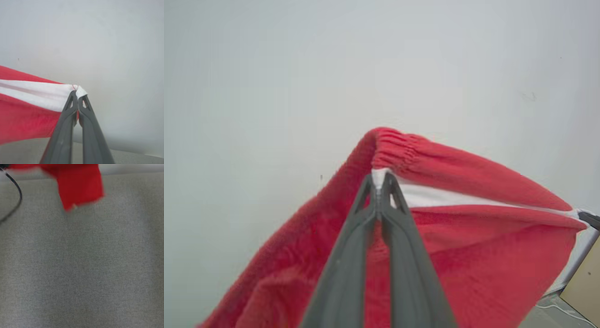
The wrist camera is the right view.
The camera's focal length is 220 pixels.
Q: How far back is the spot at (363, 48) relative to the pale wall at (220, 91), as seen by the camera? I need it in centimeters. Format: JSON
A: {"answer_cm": 4.1}
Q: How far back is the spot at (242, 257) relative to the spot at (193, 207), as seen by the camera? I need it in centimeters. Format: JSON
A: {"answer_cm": 5.2}
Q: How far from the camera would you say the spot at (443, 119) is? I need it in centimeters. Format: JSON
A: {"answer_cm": 40.6}
